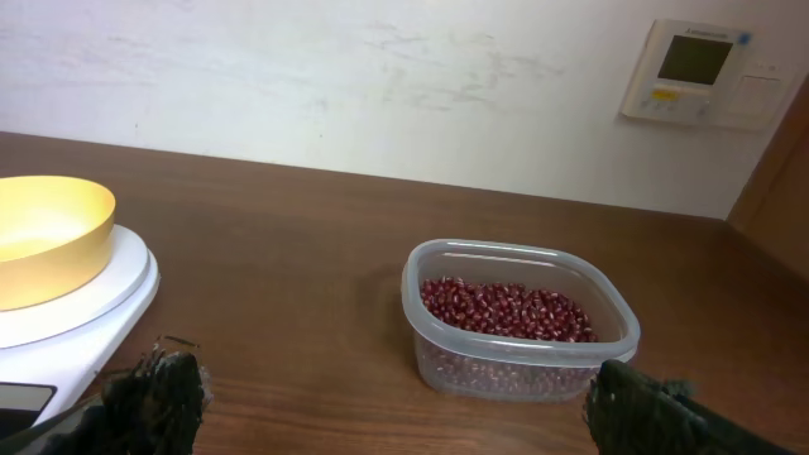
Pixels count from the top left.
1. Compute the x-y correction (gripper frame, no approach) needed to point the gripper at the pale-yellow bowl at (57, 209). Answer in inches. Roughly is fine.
11 inches to the left, then 2 inches down
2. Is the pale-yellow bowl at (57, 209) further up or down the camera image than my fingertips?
up
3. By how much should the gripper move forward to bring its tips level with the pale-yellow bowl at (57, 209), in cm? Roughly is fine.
23 centimetres
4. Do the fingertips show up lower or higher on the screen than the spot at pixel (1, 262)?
lower
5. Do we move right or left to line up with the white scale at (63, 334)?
left
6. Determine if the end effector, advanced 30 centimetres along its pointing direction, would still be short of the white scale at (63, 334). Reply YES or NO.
NO
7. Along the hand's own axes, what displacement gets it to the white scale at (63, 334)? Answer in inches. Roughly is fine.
9 inches to the left, then 4 inches down, then 5 inches forward
